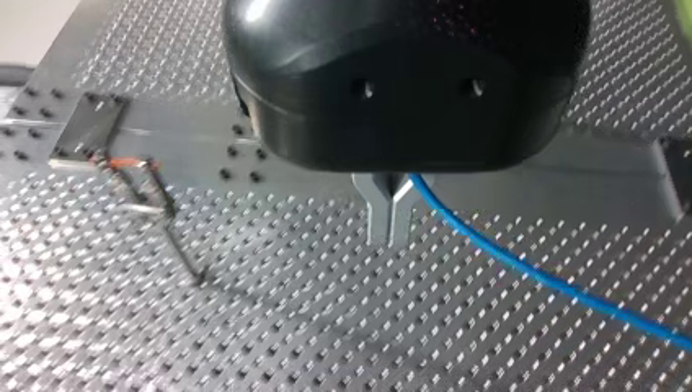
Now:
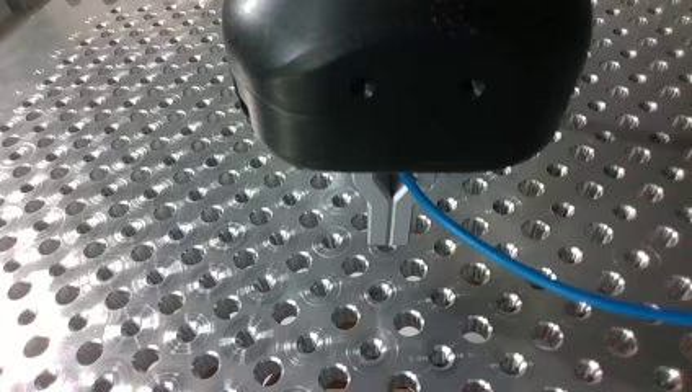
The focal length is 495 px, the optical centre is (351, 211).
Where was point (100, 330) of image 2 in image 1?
out of view
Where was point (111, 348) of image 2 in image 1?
out of view
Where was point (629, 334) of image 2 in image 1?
out of view
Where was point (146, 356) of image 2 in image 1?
out of view
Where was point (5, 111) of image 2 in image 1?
out of view
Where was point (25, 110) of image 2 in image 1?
out of view
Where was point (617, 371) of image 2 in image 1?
out of view
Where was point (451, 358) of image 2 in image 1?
out of view
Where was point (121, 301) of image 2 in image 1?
out of view
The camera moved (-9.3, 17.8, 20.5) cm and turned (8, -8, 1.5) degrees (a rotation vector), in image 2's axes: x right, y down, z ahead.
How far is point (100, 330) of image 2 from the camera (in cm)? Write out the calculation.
In image 1: out of view, so can't triangulate
Depth by eye ≈ 16.6 cm
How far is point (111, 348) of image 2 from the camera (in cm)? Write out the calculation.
In image 1: out of view, so can't triangulate
Depth by eye ≈ 16.1 cm
